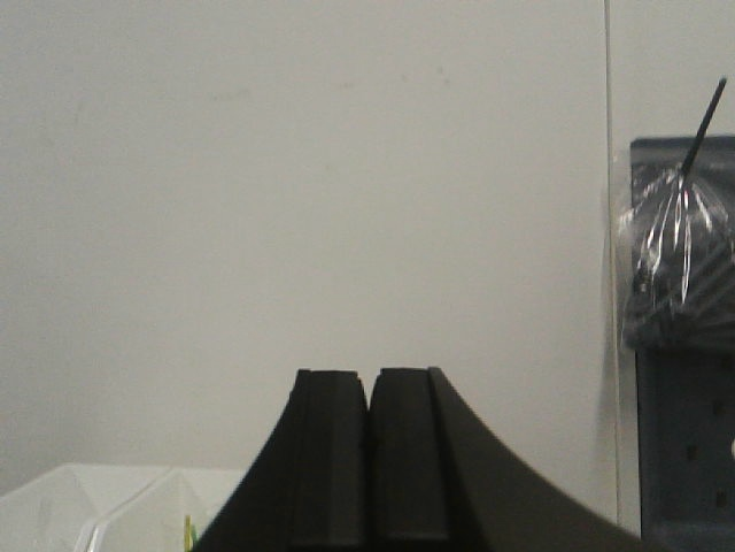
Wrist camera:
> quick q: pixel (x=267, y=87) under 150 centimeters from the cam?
yep
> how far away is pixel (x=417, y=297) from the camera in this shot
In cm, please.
82.2 centimeters
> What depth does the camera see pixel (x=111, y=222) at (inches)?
34.3 inches
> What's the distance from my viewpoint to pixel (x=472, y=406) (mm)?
787 millimeters
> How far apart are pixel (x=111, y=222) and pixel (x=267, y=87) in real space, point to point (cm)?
31.2 centimeters
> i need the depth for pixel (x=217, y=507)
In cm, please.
75.6 centimeters
